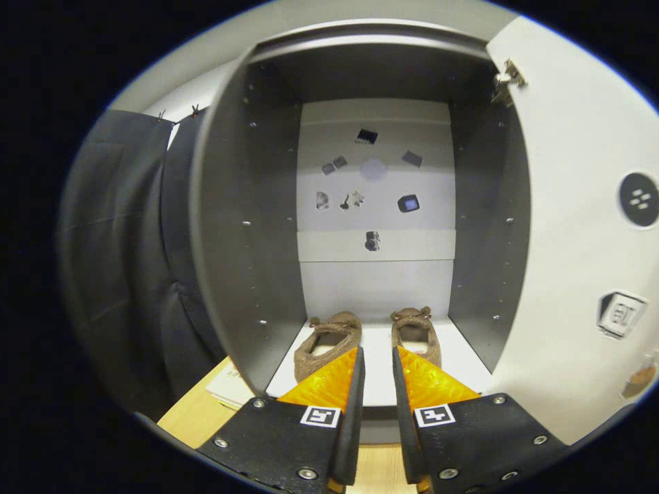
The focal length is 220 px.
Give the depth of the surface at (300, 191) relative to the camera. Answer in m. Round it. 0.48
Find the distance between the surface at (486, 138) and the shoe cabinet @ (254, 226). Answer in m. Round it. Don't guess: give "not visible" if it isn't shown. 0.39
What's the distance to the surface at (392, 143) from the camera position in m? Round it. 0.44
